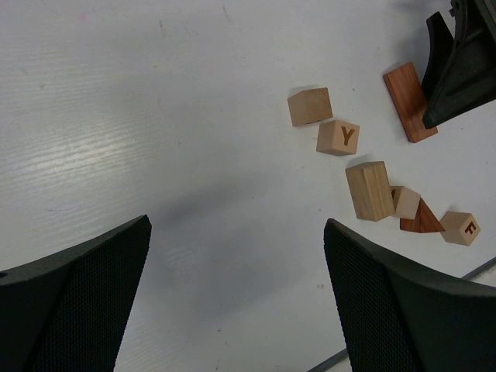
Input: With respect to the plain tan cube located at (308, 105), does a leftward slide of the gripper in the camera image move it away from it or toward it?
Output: away from it
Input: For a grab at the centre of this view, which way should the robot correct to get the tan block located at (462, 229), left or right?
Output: right
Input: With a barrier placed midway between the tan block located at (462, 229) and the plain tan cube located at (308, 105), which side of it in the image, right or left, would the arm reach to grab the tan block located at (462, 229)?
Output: right
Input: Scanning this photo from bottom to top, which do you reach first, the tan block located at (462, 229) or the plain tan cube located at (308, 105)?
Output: the tan block
